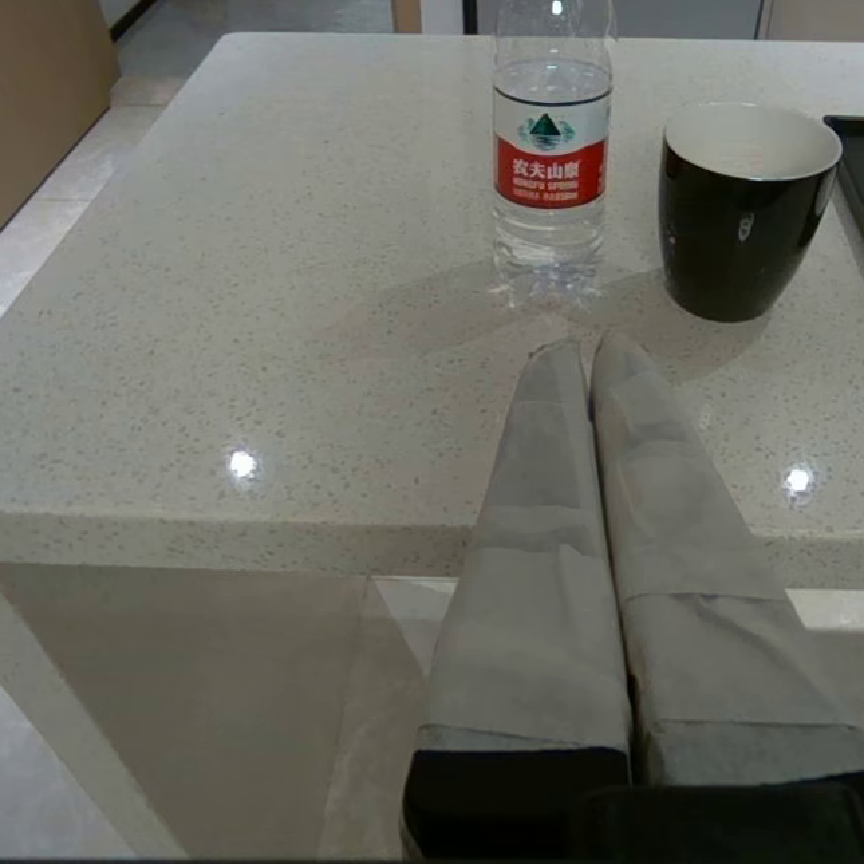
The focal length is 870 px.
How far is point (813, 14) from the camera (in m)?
1.868
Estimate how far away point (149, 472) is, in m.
0.393
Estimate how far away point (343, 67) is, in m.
0.762
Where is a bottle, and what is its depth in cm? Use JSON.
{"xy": [555, 12], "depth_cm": 40.6}
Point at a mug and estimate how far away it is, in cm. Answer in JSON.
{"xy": [746, 153], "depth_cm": 48.4}
